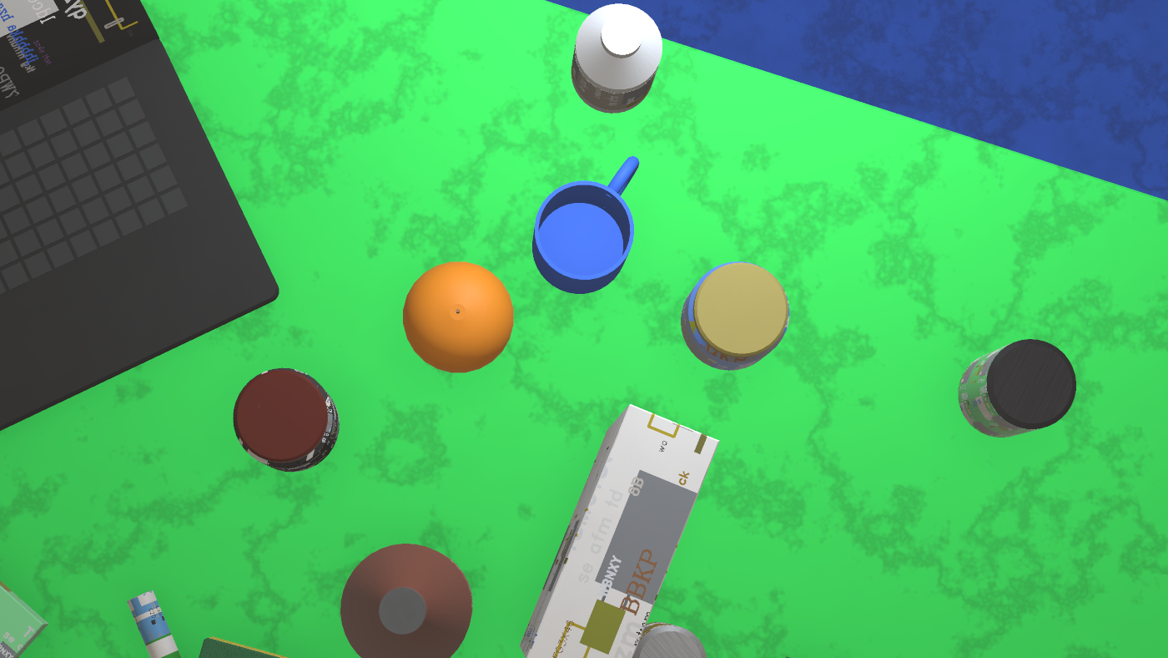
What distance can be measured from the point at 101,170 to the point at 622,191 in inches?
15.73

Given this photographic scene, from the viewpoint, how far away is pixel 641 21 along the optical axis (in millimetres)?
1900

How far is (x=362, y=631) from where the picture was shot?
1.710 metres

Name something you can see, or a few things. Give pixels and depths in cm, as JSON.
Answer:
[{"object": "jar", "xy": [286, 420], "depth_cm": 186.1}]

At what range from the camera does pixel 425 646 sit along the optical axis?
5.590 feet

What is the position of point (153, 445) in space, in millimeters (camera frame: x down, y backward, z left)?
(89, -1970, 328)

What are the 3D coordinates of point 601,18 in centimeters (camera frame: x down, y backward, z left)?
(-22.8, -189.9, -1.3)

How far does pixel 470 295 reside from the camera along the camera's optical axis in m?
1.915

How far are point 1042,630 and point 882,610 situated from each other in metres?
0.124

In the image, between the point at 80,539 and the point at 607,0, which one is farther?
the point at 607,0

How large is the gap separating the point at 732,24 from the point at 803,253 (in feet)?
3.081

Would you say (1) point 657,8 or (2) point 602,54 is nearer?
(2) point 602,54

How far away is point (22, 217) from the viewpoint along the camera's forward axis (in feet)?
6.463

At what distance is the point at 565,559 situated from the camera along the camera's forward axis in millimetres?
1699

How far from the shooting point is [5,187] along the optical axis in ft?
6.468

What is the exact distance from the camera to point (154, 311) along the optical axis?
6.457ft

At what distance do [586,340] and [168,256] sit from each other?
0.326 metres

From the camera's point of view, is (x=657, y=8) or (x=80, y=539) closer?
(x=80, y=539)
